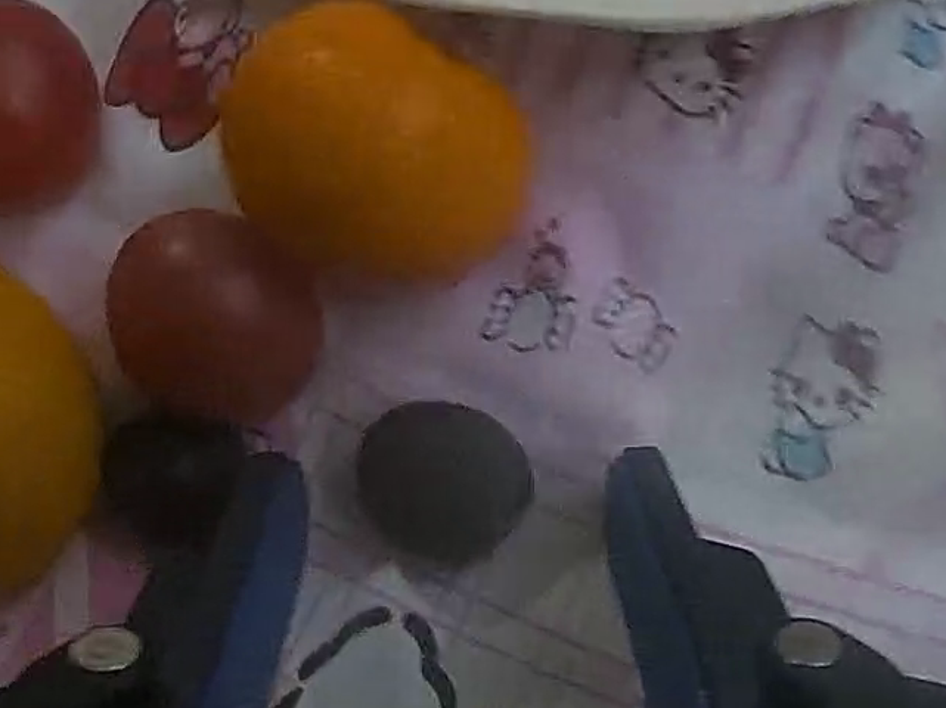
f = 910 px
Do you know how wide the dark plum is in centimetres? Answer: The width of the dark plum is 2.5 cm.
